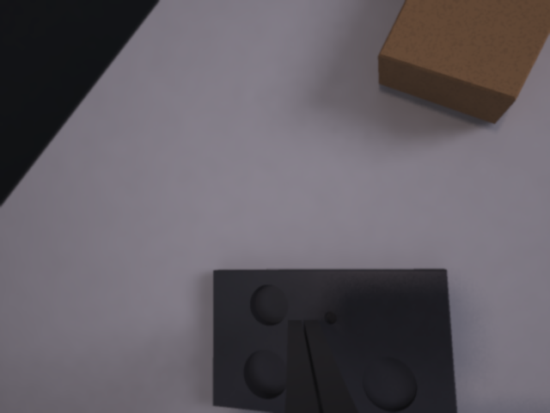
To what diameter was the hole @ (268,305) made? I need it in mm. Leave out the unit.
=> 18
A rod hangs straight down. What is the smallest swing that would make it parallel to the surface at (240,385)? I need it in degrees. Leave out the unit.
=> 89
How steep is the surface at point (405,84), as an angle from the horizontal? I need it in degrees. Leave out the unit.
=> 90
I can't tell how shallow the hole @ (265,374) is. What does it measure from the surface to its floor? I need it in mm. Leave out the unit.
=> 6
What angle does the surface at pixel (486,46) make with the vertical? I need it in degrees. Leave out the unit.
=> 90
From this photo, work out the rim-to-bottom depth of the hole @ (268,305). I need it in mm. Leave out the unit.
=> 7
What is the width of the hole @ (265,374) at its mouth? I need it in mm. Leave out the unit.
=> 21
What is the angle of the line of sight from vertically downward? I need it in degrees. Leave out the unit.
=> 18
